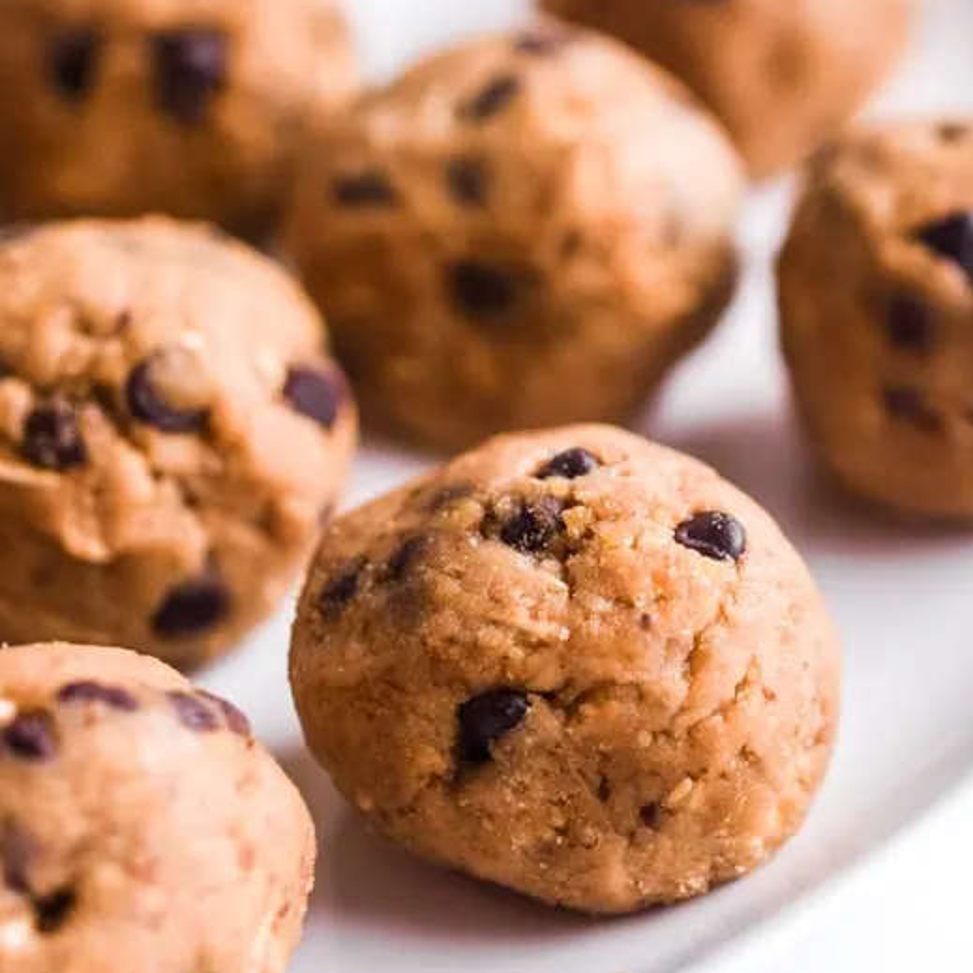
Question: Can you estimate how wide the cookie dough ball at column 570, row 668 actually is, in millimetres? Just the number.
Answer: 36

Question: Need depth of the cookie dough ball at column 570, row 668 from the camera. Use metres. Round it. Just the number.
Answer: 0.24

